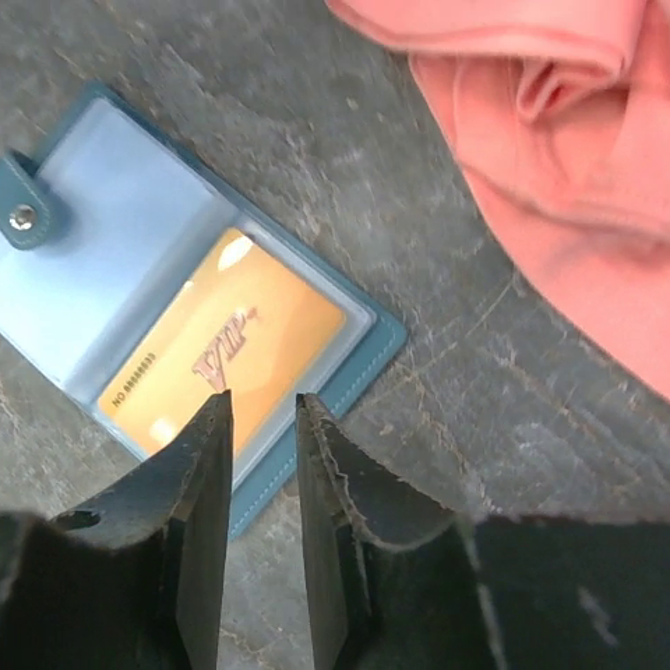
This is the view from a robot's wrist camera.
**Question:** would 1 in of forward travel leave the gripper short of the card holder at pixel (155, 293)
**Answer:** Yes

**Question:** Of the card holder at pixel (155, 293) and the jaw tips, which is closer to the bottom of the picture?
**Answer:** The jaw tips

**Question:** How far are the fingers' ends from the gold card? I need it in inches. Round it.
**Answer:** Approximately 3 in

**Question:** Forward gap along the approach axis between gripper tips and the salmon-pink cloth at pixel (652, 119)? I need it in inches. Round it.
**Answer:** Approximately 3 in

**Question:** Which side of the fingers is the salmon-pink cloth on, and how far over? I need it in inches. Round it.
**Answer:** Right: 4 in

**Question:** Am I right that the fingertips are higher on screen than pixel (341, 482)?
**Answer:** Yes

